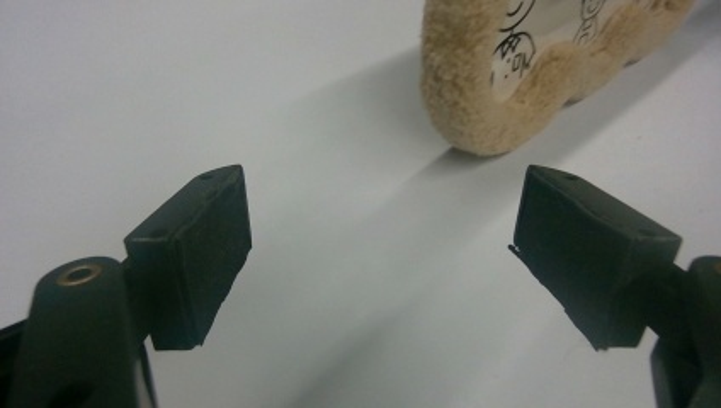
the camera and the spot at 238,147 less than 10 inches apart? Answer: Yes
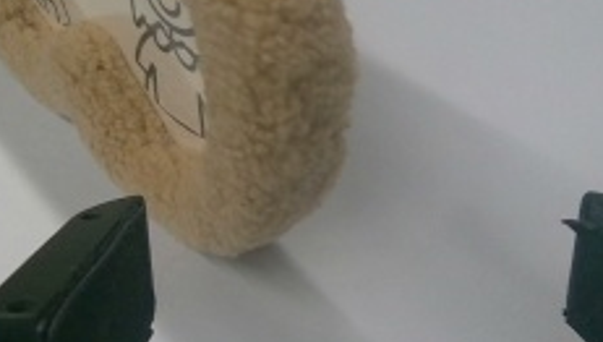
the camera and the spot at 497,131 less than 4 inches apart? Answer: No
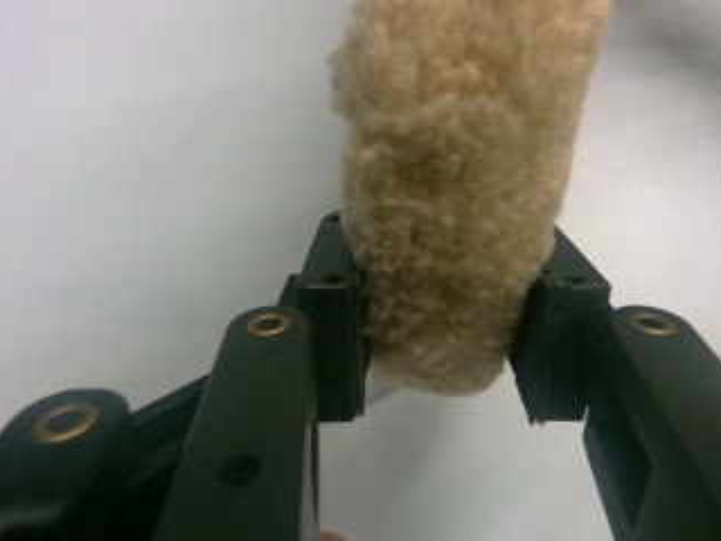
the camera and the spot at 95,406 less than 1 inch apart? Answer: No
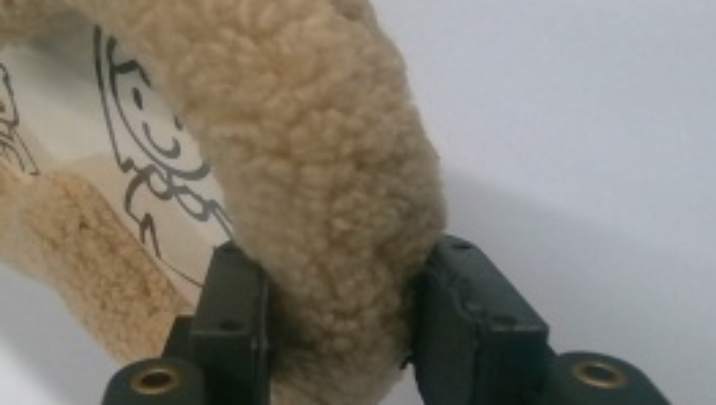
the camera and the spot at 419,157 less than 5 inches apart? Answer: Yes
